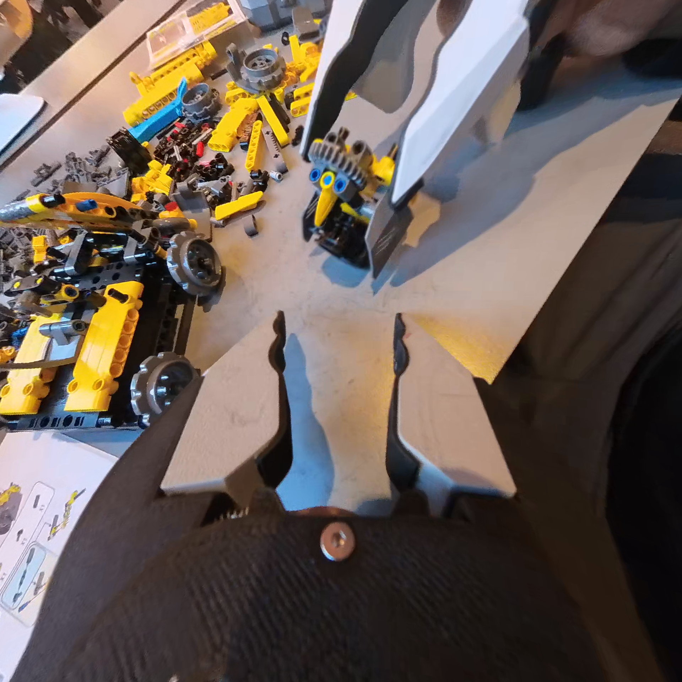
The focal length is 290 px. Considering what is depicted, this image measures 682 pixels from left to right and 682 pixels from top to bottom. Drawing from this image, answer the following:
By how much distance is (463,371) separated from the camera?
9.4 centimetres

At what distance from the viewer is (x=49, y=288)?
146 millimetres

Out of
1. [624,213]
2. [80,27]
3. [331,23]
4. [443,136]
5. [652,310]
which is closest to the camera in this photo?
[443,136]

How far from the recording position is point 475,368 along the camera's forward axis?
0.139 m

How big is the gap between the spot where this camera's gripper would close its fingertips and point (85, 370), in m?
0.135

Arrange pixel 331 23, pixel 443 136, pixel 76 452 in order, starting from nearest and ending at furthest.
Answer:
pixel 443 136
pixel 331 23
pixel 76 452

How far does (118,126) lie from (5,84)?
1926 millimetres

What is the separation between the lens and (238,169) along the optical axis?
0.239 meters

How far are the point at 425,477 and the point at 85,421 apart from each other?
171 mm

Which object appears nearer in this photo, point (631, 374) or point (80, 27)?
point (631, 374)

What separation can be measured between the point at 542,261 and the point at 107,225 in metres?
0.262

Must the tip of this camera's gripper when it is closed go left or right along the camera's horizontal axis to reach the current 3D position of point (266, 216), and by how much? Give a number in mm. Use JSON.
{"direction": "left", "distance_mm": 55}

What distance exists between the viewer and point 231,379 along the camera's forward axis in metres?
0.090

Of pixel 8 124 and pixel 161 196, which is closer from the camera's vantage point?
pixel 161 196

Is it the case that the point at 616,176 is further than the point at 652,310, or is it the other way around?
the point at 652,310

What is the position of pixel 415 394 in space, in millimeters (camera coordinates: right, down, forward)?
(22, 16, 85)

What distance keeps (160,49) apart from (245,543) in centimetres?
55.5

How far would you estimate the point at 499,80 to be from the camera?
0.331 ft

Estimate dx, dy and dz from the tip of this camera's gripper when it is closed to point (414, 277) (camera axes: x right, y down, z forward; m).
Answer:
(0.043, -0.022, 0.012)

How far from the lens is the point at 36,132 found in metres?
0.373

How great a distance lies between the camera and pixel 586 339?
8.35 inches

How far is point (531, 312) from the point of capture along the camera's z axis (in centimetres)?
14.2

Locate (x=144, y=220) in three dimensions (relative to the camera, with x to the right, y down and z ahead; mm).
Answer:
(-125, -77, 182)

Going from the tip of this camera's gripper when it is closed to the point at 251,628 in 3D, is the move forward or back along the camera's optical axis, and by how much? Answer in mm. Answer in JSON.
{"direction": "back", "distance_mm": 112}

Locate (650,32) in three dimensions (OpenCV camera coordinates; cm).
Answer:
(15.5, -15.5, 14.3)

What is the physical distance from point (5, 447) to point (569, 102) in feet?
1.418
